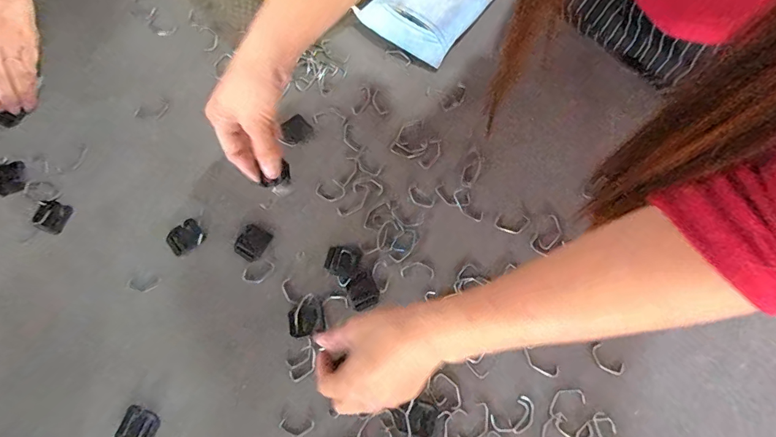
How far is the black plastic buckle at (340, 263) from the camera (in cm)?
43.1
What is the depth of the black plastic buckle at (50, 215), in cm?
44.3
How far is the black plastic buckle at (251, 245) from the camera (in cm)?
43.6
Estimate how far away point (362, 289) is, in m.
0.419
